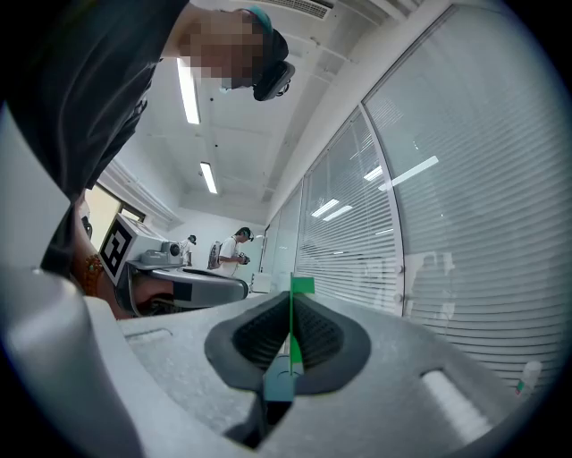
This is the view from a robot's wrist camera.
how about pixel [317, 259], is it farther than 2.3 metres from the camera no
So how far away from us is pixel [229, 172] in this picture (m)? 3.02 metres
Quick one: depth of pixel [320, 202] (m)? 1.16 metres
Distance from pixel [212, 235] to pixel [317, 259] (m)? 3.47 metres
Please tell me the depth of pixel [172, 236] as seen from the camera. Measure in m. 3.16 metres
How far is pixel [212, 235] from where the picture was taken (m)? 3.53 metres
